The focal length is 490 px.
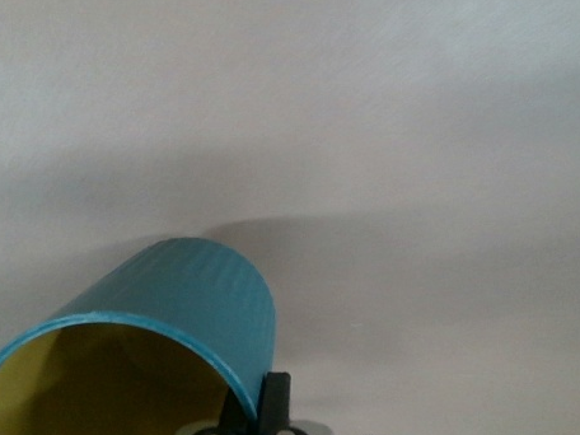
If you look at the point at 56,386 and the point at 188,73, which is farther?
the point at 188,73

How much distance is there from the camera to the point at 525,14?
0.22 meters

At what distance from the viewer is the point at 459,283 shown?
255 millimetres

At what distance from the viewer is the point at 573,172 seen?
0.24 meters

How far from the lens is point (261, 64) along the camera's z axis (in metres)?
0.23

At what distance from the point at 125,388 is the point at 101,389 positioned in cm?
1.2

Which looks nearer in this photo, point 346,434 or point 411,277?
point 411,277

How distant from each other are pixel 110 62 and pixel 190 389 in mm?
154

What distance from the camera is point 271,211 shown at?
0.25 m

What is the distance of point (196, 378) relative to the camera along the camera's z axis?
0.22 meters

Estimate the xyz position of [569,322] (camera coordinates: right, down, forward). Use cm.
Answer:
(14.9, 5.6, 26.0)

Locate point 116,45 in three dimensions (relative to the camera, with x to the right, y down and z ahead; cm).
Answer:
(-8.0, -8.0, 22.8)

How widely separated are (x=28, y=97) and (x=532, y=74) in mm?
239

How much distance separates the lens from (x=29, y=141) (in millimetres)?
238

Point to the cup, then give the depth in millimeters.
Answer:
[183, 300], 143 millimeters

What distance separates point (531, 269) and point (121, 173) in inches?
8.39

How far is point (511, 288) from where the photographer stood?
25.5 centimetres
